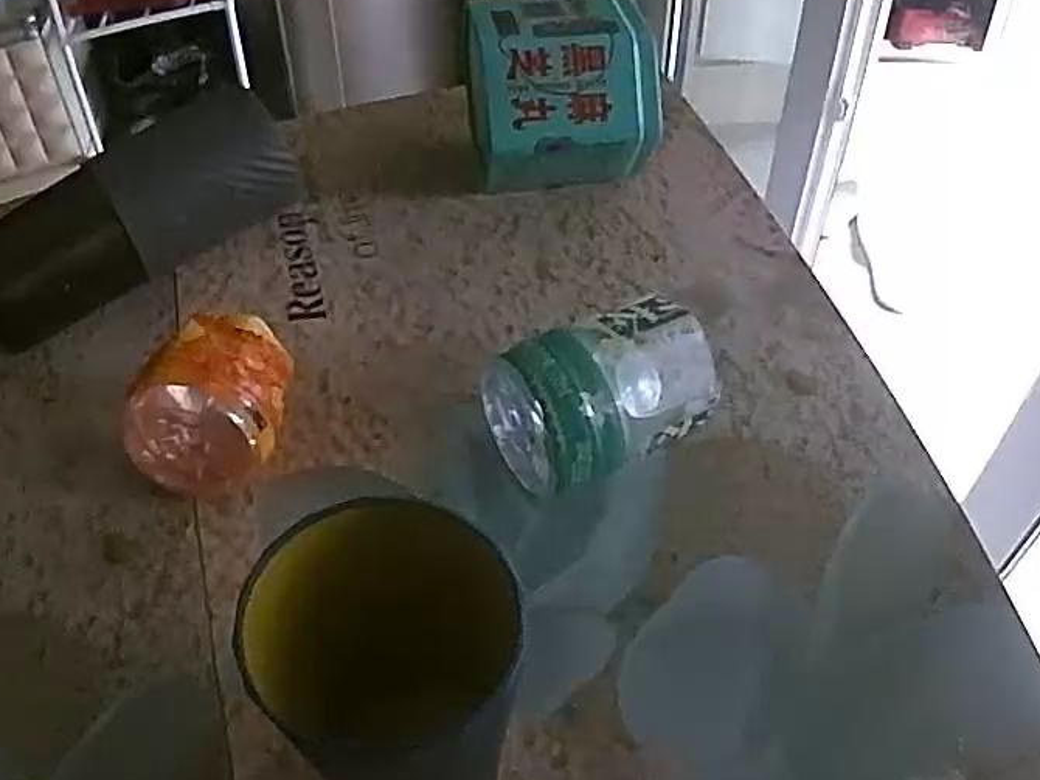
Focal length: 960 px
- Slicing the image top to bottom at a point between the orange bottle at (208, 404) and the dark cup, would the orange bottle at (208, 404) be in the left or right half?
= left
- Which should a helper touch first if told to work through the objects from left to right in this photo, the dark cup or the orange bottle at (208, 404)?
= the orange bottle
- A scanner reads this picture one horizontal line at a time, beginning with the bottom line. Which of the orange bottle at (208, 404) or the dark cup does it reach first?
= the dark cup
